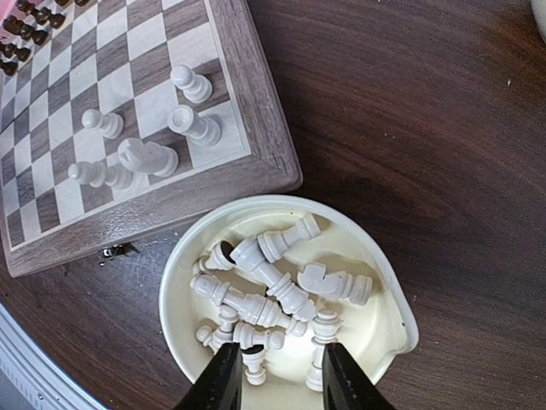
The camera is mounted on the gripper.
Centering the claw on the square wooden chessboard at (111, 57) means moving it 121 millimetres to the left and 115 millimetres up.
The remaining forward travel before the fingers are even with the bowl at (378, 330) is 39 millimetres.
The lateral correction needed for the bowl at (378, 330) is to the right.
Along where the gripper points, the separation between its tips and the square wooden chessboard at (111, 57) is 131 millimetres.
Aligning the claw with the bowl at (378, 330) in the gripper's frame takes 53 millimetres to the right and 34 millimetres down.
